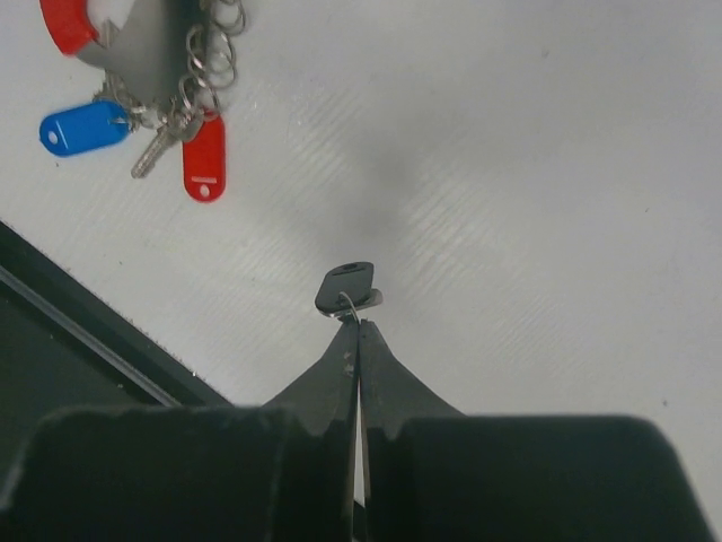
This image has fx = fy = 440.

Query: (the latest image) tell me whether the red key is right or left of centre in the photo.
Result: Left
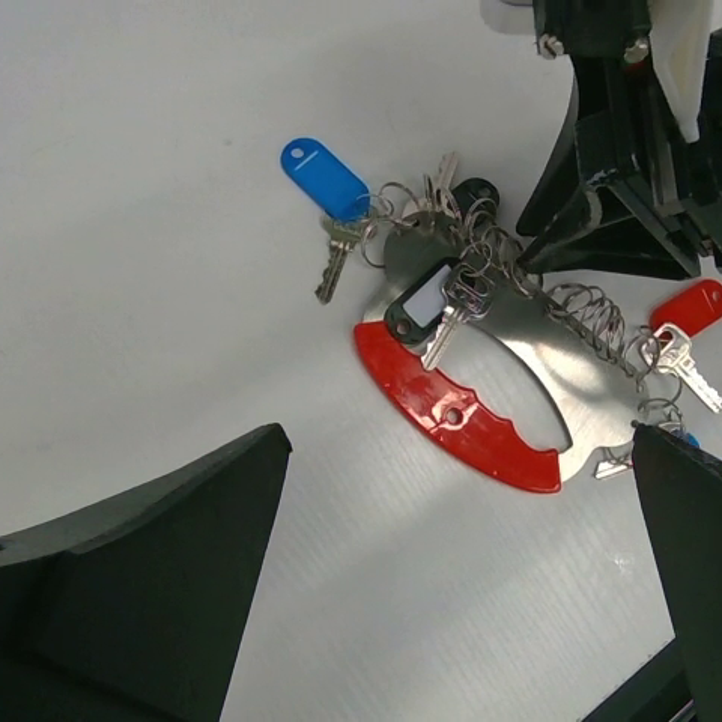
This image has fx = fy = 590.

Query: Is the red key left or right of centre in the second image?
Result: Right
